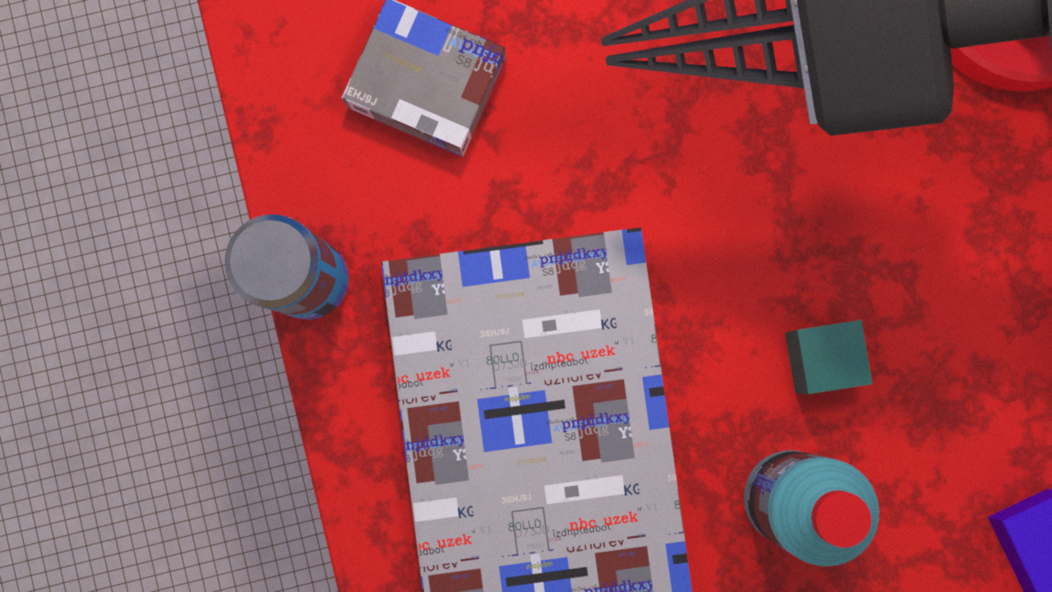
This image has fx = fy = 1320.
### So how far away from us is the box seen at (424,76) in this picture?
About 85.5 cm

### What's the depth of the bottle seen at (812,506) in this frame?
About 74.1 cm

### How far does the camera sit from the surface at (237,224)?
About 152.9 cm

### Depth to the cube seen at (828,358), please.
About 83.2 cm

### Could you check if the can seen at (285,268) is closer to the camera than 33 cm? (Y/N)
N

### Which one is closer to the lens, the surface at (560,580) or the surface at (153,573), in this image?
The surface at (560,580)

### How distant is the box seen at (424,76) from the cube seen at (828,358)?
About 31.4 cm

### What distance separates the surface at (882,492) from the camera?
About 86.7 cm

